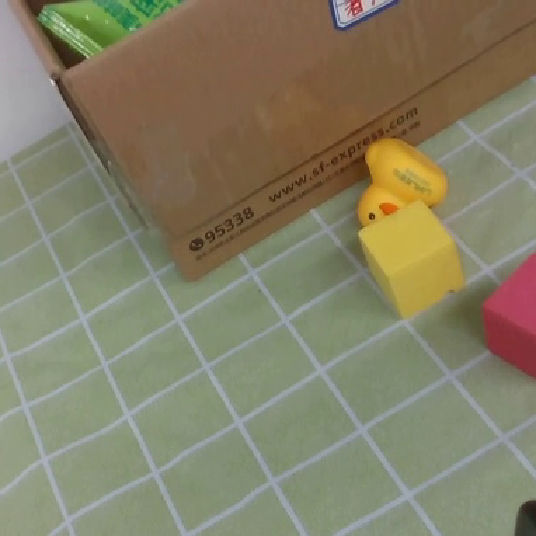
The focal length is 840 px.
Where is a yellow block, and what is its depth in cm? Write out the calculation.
Location: (410, 249)
Edges: (392, 215), (435, 301)
Span in the image = sqrt((435 - 392)^2 + (301 - 215)^2) = 96 px
Physical span ≈ 5.0 cm
Depth = focal length * physical span / span in the image = 840 * 5.0 / 96 = 43.8 cm
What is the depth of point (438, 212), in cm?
47.1
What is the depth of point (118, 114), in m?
0.393
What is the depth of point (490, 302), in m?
0.386
